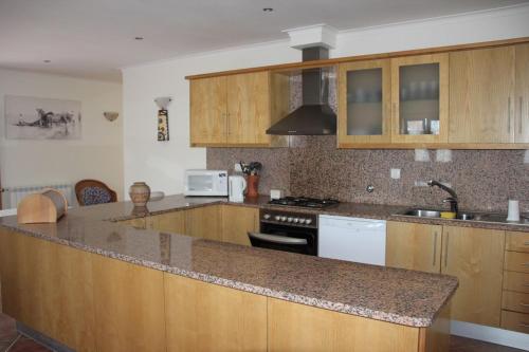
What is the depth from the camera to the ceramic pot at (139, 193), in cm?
379.7
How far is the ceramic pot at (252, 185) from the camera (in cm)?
473.0
